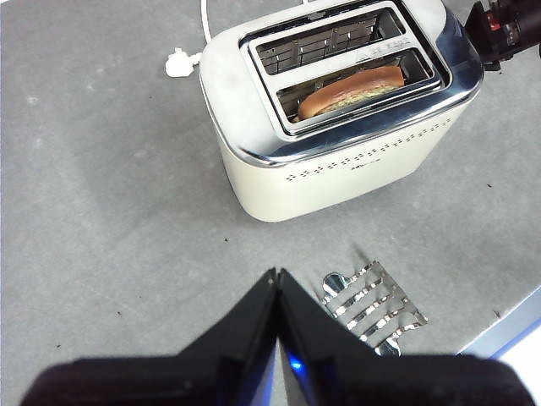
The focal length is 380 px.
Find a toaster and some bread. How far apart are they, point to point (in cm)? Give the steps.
Toaster: pixel (292, 168), depth ≈ 32.9 cm
Bread: pixel (368, 84), depth ≈ 34.2 cm
Gap in the image plane ≈ 10.3 cm
Depth gap = 34.2 - 32.9 = 1.3 cm
Total distance = √(gap in the image plane² + depth gap²) = √(10.3² + 1.3²) = 10.4 cm
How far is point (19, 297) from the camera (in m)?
0.456
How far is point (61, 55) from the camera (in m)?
0.582
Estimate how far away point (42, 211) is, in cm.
49.4
